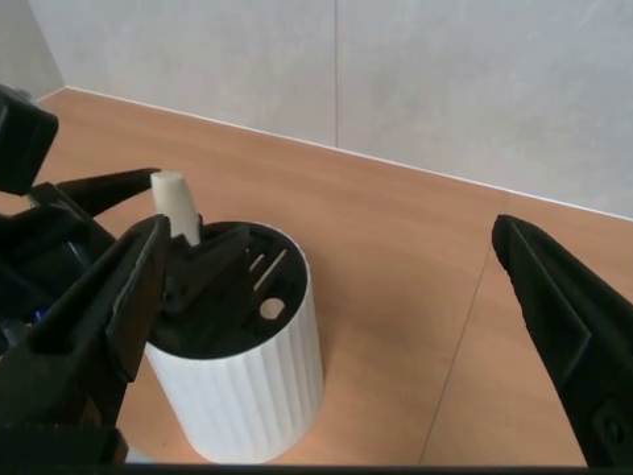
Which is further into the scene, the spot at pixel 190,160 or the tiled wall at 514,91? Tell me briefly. I'd go with the spot at pixel 190,160.
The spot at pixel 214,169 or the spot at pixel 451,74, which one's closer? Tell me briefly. Going with the spot at pixel 451,74.
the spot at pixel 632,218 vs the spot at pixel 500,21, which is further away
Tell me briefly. The spot at pixel 632,218 is the more distant one.
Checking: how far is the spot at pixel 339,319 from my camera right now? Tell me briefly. Its depth is about 57.3 centimetres.
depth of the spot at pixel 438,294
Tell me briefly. Its depth is about 60.1 centimetres.
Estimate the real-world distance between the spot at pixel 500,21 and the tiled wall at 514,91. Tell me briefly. They're about 9.8 centimetres apart.
